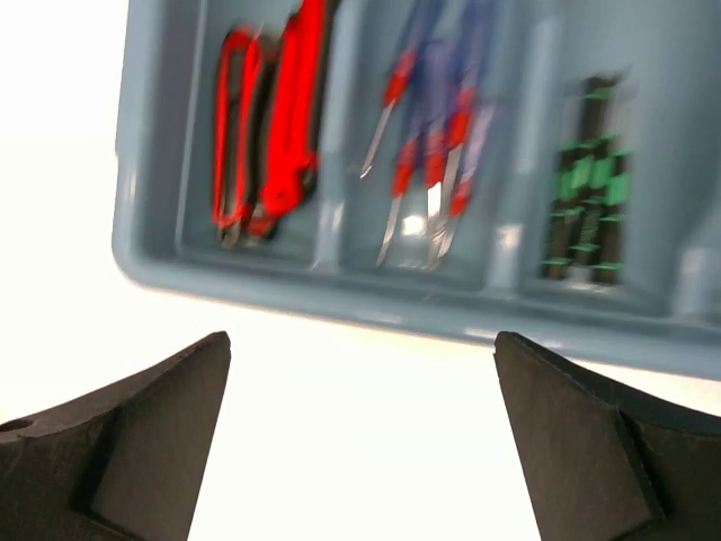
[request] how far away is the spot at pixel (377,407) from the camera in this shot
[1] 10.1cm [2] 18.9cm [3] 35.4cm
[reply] [3] 35.4cm
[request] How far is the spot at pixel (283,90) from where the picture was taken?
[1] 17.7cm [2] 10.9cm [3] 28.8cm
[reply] [3] 28.8cm
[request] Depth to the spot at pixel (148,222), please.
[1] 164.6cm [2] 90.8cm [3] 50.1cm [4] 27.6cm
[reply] [4] 27.6cm
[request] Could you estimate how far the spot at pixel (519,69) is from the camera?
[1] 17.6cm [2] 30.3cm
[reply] [2] 30.3cm
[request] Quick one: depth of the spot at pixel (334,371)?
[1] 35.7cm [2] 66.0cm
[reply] [1] 35.7cm
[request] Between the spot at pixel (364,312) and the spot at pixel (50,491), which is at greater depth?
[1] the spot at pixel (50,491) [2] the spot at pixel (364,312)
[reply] [2] the spot at pixel (364,312)
